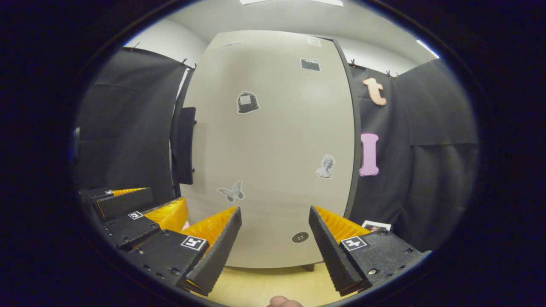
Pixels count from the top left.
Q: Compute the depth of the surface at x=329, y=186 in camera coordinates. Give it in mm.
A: It's about 257 mm away.
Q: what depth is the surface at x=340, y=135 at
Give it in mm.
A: Around 251 mm.
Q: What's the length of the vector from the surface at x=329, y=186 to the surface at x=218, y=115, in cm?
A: Estimated: 28 cm.
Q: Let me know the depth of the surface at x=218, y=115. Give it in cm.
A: The surface at x=218, y=115 sits about 24 cm away.
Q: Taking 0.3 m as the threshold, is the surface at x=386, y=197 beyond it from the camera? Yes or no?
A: yes
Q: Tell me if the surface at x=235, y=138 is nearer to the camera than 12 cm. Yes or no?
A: no
